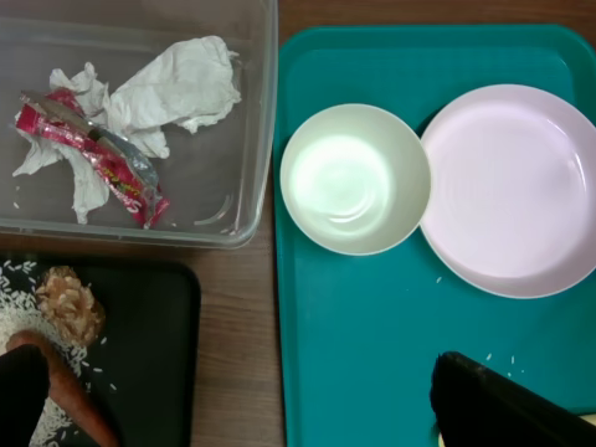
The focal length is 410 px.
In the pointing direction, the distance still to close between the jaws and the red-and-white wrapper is 24.0 cm.
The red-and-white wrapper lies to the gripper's left.
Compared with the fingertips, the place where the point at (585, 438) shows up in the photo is lower.
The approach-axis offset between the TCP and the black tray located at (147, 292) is 21.3 cm.
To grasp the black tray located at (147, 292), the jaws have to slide left.
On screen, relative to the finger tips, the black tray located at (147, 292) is higher.
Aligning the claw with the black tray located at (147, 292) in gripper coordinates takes 8.0 cm to the left and 13.2 cm down.
